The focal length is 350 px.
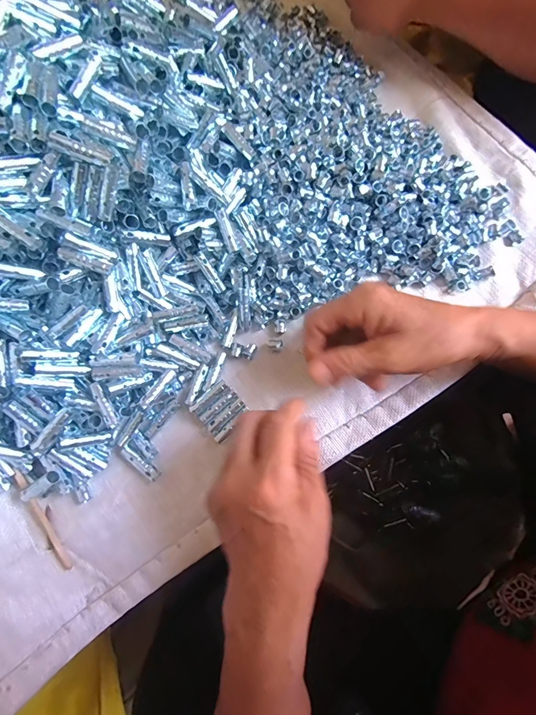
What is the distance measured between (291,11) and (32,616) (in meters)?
0.67

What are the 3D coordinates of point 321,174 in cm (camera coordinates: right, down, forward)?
(4.7, -16.1, 31.0)

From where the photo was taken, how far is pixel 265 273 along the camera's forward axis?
12.68 inches

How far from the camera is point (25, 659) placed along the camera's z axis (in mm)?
243

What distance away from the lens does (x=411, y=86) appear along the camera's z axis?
0.39 m

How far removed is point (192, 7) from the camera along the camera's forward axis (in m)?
0.37

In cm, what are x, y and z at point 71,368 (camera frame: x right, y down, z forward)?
(-15.9, 0.9, 28.4)

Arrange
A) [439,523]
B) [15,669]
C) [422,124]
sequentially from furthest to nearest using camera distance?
[439,523] → [422,124] → [15,669]

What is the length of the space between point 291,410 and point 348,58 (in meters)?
0.42

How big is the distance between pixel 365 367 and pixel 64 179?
258mm

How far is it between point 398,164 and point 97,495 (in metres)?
0.39

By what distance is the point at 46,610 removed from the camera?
10.49 inches

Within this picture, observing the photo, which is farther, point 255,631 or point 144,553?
point 144,553

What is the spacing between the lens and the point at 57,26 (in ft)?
0.88

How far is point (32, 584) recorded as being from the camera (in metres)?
0.27

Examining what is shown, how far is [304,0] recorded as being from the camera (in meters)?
0.44

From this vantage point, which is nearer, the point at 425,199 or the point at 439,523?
the point at 425,199

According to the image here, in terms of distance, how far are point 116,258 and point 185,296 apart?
2.49 inches

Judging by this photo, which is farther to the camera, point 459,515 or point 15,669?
point 459,515

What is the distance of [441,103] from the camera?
1.260 feet

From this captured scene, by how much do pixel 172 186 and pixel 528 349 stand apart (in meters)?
0.29

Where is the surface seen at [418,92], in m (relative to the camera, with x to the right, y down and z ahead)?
(0.169, -0.296, 0.392)

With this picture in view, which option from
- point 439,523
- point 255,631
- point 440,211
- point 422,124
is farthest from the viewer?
point 439,523
